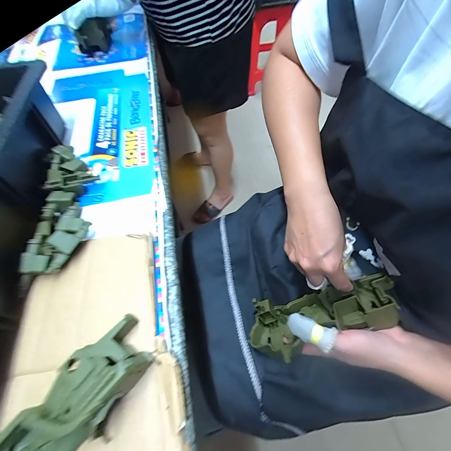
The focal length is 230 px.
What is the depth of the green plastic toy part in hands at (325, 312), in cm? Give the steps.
Edge pixels: (249, 338), (399, 306)
Real size: about 19.3 cm
Size in pixels = sqrt((399 - 249)^2 + (338 - 306)^2) = 153 px
Distance from the camera = focal length * real size / size in pixels = 230 * 19.3 / 153 = 29.0 cm
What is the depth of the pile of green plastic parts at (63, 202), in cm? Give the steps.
Edge pixels: (71, 146), (34, 275)
Real size: about 16.9 cm
Size in pixels = sqrt((71 - 34)^2 + (275 - 146)^2) = 134 px
Distance from the camera = focal length * real size / size in pixels = 230 * 16.9 / 134 = 29.0 cm
